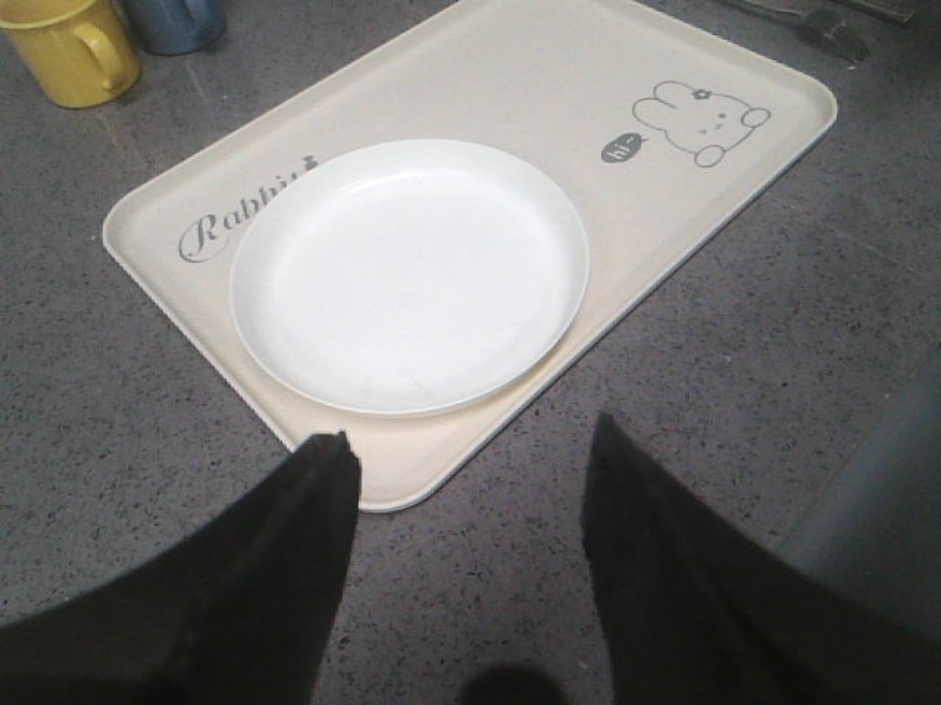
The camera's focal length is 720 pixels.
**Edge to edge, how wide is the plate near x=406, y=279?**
18.0 centimeters

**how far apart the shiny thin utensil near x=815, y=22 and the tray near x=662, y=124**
15.3 centimeters

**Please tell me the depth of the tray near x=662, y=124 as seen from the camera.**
45.0 centimeters

